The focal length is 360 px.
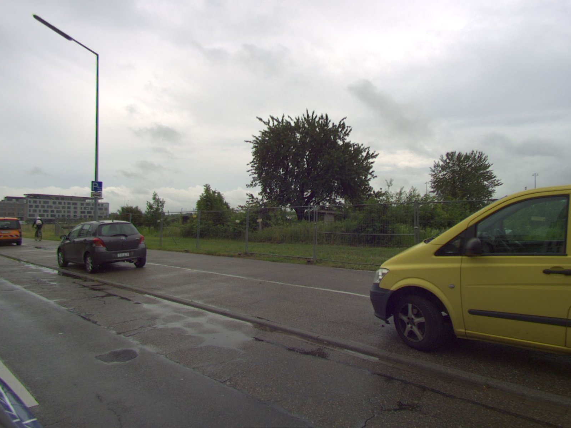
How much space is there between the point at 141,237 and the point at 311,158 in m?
22.6

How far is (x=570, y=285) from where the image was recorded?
325cm

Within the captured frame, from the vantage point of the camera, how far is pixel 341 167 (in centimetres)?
3135

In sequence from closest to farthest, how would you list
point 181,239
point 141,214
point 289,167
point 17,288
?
1. point 17,288
2. point 181,239
3. point 289,167
4. point 141,214

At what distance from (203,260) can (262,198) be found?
800 inches

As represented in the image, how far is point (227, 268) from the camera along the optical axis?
11.2 meters

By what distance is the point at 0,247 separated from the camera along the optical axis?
21990 millimetres

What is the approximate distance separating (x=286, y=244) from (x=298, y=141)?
12.7 meters

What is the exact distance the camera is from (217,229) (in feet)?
92.7

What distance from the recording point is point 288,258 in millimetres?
12938

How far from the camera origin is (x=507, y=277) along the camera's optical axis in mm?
3548

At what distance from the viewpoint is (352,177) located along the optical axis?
30.2 meters

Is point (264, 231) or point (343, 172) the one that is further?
point (343, 172)

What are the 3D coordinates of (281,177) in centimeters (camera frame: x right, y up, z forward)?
(-34, 325, 3270)

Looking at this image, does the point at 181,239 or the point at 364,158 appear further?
the point at 364,158

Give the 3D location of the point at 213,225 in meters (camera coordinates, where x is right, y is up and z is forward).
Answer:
(-5.78, -0.94, 28.62)

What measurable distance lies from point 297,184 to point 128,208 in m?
20.7

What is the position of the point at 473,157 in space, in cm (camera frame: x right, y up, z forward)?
(3302, 974, 6268)

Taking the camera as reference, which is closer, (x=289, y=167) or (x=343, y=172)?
(x=343, y=172)

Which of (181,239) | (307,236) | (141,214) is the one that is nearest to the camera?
(307,236)

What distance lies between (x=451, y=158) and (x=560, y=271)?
66.4m

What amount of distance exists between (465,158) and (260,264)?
60002mm

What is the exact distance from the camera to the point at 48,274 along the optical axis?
10.8 metres
